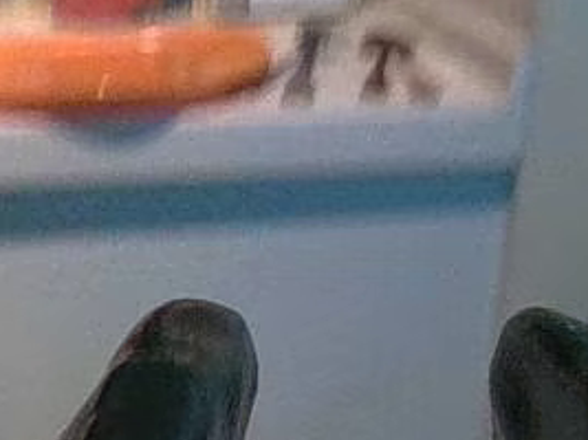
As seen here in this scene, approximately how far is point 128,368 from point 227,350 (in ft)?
0.04

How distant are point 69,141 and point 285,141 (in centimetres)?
12.3

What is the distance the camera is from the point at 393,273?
0.58m

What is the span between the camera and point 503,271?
58.5 cm

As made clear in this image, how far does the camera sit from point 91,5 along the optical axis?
0.81 m

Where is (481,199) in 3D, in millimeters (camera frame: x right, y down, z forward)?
(118, -13, 563)

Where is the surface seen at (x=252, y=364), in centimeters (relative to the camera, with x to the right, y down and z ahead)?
(-0.5, 1.6, 9.8)

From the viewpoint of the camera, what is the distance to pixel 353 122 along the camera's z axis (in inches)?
20.66

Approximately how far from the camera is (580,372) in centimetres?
8.0

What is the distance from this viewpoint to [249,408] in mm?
99

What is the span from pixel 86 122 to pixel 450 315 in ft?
0.88

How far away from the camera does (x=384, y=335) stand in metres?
0.60

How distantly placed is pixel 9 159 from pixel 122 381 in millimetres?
457

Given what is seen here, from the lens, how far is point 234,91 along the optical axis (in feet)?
1.81

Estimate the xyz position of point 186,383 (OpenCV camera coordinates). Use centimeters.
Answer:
(-0.9, 1.4, 7.7)

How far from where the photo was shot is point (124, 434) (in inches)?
2.75

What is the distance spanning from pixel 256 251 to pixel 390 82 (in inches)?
5.60
